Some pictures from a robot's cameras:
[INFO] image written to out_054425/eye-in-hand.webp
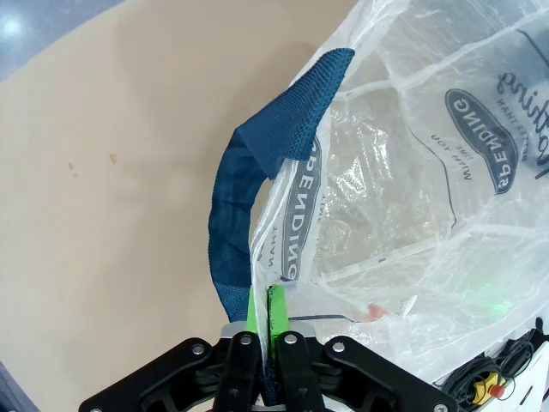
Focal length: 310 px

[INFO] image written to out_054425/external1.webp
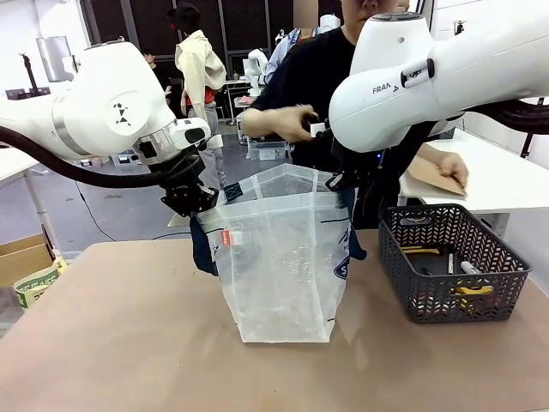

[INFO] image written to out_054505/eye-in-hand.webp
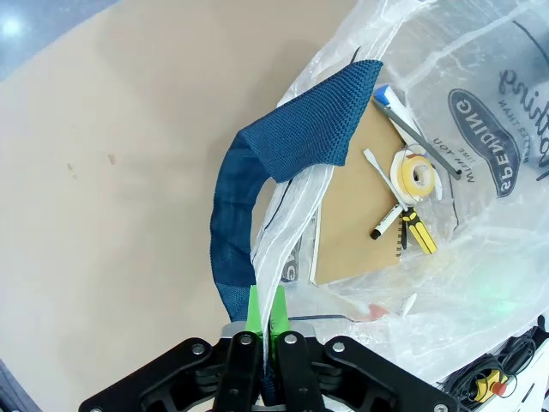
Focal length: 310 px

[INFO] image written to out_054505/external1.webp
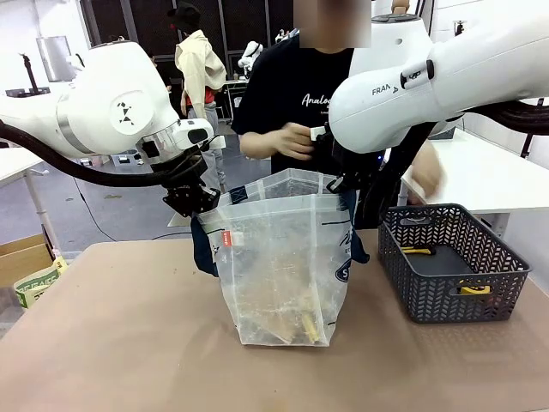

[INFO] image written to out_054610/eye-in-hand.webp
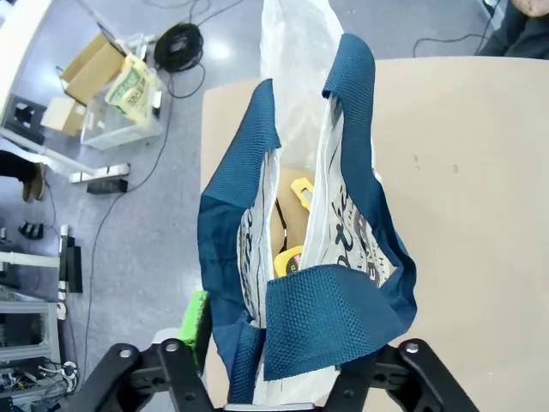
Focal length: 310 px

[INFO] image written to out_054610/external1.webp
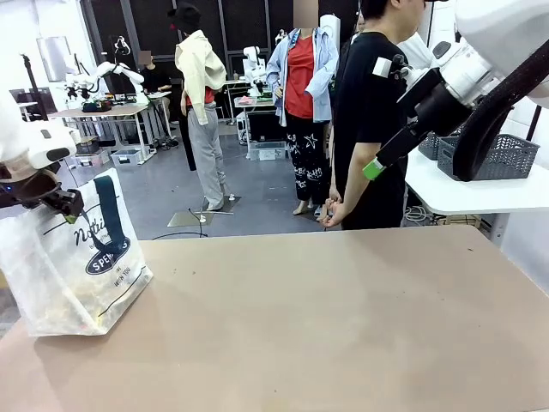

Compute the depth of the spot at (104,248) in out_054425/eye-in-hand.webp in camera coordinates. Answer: Around 33.9 centimetres
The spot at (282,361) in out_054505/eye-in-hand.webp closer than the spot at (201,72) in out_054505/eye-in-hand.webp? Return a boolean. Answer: True
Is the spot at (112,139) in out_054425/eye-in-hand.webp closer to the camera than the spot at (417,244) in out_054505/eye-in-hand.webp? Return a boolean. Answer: False
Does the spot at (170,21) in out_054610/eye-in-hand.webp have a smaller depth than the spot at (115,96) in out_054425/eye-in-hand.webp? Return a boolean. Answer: False
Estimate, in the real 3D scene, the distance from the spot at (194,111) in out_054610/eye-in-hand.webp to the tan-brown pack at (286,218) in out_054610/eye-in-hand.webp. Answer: Around 138.1 centimetres
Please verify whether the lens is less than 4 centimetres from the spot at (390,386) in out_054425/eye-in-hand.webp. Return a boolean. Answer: False
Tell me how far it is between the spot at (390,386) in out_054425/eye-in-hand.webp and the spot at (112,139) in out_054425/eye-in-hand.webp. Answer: Around 37.0 centimetres
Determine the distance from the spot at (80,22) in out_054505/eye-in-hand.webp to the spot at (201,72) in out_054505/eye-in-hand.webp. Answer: Around 19.5 centimetres
